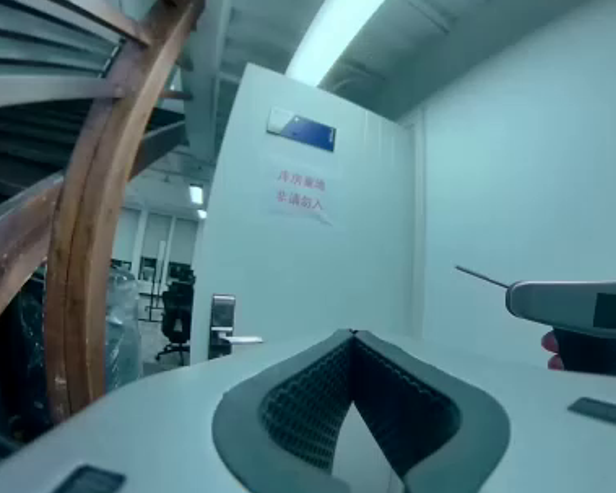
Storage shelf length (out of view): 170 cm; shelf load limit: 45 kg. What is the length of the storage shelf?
The storage shelf is 170 cm long.

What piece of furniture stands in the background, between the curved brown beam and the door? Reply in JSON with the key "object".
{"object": "office chair"}

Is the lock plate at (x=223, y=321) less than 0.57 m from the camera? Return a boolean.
false

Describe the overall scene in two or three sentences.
The view looks up at an open pale door with a sign and a paper notice in red Chinese characters, inside a room with strip lighting. A curved brown wooden structure rises on the left, with an office chair visible in the background beyond it. On the right, someone's fingers are near a handheld device with a thin rod sticking out, and the gripper's dark jaws are in the foreground.

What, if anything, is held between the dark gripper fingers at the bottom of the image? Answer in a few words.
Nothing, it's empty.

